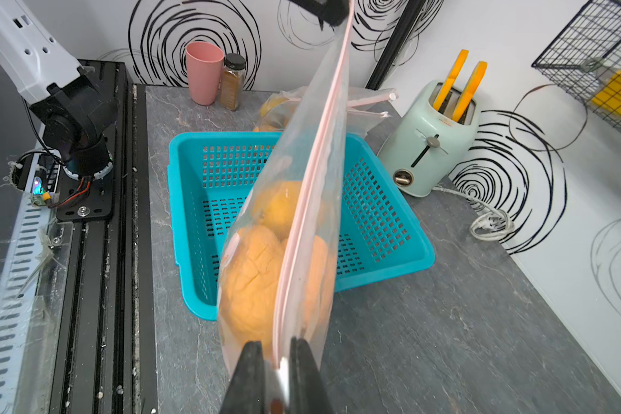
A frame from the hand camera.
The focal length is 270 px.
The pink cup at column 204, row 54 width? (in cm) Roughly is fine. 7
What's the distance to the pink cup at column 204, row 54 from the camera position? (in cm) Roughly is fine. 59
